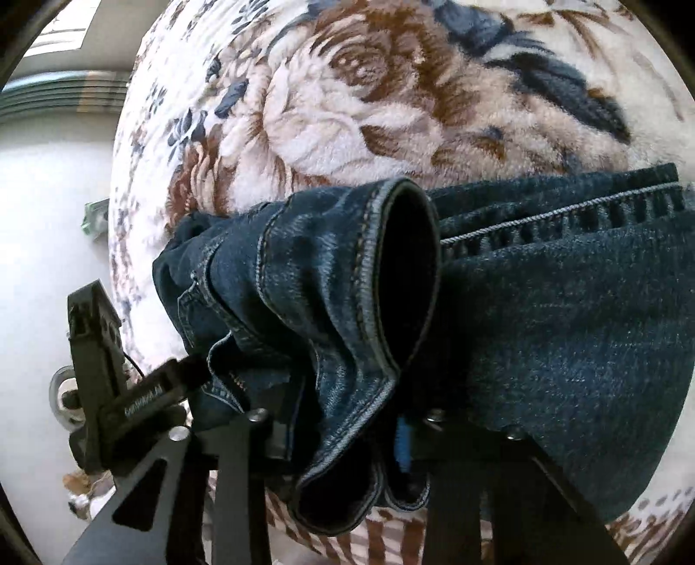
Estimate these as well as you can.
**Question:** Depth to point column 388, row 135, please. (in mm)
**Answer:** 133 millimeters

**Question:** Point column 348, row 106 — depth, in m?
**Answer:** 0.139 meters

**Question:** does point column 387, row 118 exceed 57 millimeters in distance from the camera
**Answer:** Yep

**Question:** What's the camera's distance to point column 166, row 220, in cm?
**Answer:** 29.2 centimeters

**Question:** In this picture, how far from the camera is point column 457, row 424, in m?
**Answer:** 0.071 meters

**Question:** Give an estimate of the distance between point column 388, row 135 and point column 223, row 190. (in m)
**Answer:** 0.159 meters

